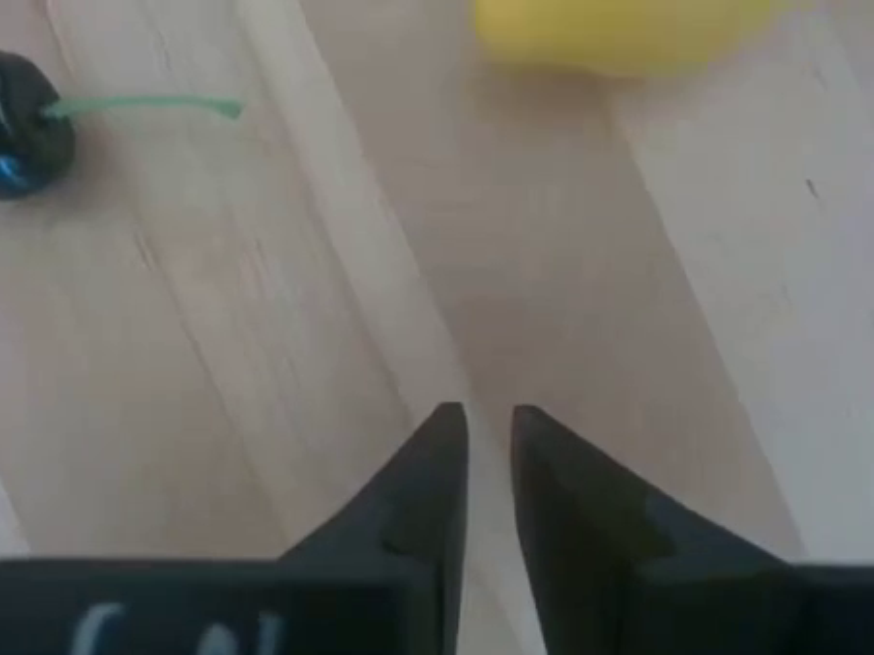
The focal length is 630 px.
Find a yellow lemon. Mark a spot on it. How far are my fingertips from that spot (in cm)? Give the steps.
Where the fingertips would meet: at (493, 453), depth ≈ 10.9 cm
Yellow lemon: at (615, 37), depth ≈ 11.1 cm
Ahead = object depth - fingertip depth = 11.1 - 10.9 = 0.2 cm
Right of the fingertips ≈ 2.2 cm
Down from the fingertips ≈ -7.4 cm
Straight-line distance = √(ahead² + right² + down²) = √(0.2² + 2.2² + (-7.4)²) = 7.7 cm
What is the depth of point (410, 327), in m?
0.120
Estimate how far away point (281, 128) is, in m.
0.119
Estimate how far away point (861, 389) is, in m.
0.119
